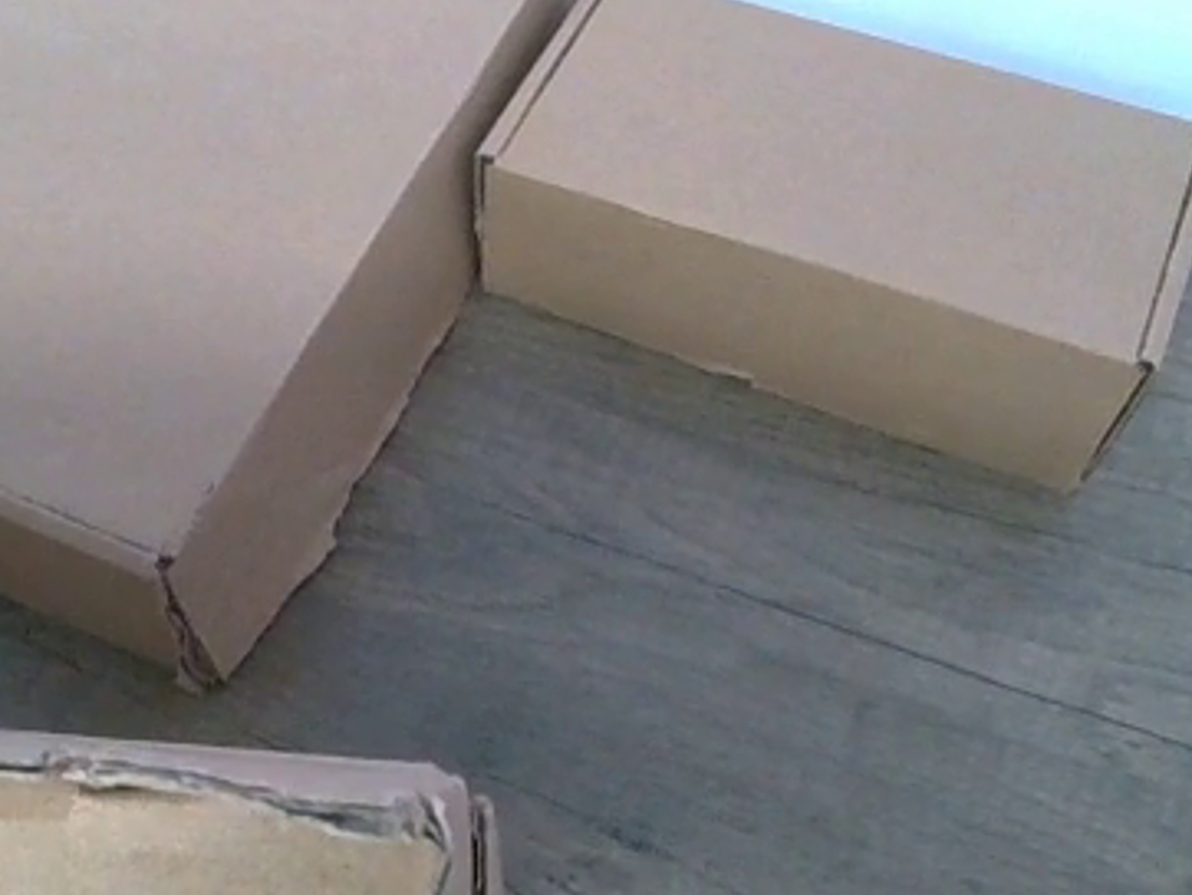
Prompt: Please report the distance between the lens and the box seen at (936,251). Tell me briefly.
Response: Looks like 33.1 centimetres.

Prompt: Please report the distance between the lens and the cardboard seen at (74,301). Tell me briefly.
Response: Looks like 32.8 centimetres.

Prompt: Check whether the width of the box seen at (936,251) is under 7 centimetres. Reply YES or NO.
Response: NO

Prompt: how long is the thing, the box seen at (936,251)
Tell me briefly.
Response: 18.3 centimetres, roughly.

